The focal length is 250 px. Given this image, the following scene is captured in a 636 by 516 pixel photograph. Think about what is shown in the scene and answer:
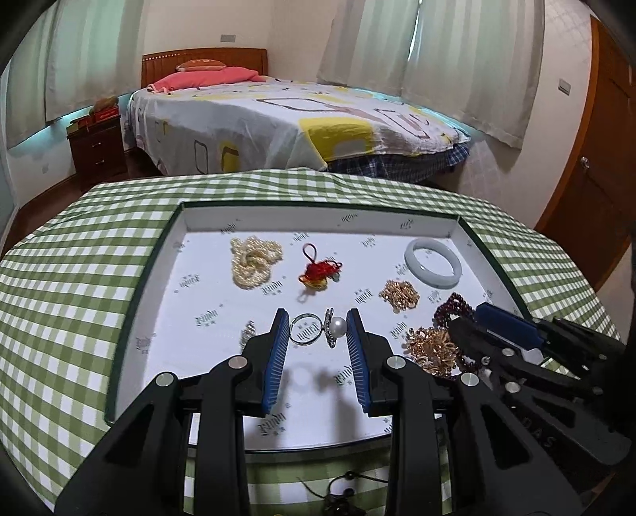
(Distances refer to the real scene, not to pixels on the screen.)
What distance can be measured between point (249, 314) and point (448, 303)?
0.554 feet

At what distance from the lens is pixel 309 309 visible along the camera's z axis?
18.6 centimetres

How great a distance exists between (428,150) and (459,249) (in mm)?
750

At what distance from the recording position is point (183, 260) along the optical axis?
202mm

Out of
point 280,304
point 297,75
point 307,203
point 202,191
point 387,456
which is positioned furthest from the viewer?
point 297,75

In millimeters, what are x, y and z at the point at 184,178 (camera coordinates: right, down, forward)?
(-238, -139, 373)

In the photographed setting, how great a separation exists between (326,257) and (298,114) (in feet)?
1.221

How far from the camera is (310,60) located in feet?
5.639

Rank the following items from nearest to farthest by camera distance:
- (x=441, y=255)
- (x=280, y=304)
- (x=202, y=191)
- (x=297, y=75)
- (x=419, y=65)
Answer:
1. (x=280, y=304)
2. (x=441, y=255)
3. (x=202, y=191)
4. (x=419, y=65)
5. (x=297, y=75)

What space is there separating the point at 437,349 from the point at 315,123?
0.415 m

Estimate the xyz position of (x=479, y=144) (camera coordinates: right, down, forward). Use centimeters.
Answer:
(105.2, -73.4, 122.6)

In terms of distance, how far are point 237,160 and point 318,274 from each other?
1.478ft

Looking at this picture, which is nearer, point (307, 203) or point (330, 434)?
point (330, 434)

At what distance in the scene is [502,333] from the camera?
0.125m

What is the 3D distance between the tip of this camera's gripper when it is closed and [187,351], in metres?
0.096

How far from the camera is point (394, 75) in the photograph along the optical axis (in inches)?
51.17

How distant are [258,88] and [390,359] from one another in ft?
4.493

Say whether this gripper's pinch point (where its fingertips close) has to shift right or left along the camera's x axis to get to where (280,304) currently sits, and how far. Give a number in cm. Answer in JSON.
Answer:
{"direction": "left", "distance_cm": 2.9}

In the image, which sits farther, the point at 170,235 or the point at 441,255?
the point at 441,255

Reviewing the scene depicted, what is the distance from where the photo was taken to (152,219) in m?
0.238

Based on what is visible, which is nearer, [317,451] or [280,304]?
[317,451]

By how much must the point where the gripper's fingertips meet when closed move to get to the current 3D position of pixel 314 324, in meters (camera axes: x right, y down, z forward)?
(-0.003, 0.015, 0.047)

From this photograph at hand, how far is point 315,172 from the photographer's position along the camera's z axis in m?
0.381

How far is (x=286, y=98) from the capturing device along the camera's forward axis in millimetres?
644

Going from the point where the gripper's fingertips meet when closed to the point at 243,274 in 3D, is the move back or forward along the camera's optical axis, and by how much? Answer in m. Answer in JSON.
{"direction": "forward", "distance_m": 0.064}

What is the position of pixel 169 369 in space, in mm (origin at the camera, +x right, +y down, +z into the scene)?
(-100, 76, 130)

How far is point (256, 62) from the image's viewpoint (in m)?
1.926
